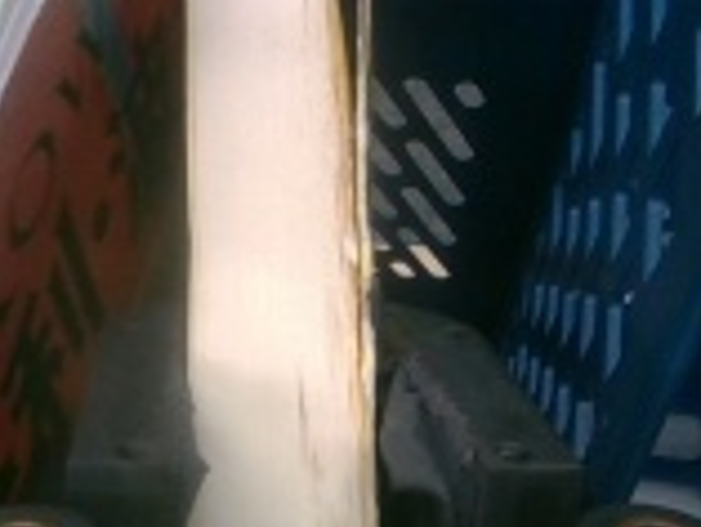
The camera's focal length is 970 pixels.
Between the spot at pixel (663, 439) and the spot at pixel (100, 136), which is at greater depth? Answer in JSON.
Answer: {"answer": "spot at pixel (663, 439)"}
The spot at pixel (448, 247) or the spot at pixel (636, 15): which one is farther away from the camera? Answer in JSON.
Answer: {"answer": "spot at pixel (448, 247)"}
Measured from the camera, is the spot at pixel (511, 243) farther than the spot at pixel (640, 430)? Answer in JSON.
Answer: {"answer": true}
